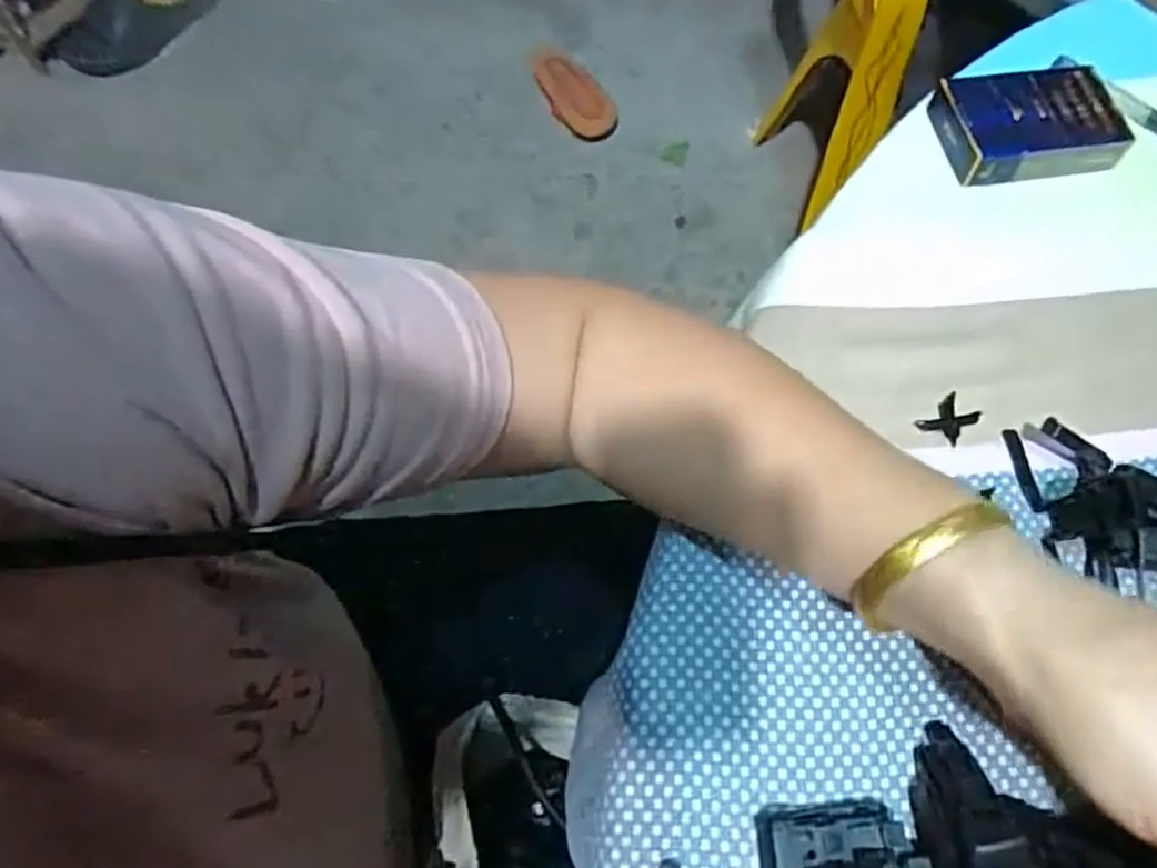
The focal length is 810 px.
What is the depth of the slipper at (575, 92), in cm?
148.3
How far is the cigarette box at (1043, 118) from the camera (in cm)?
42.4
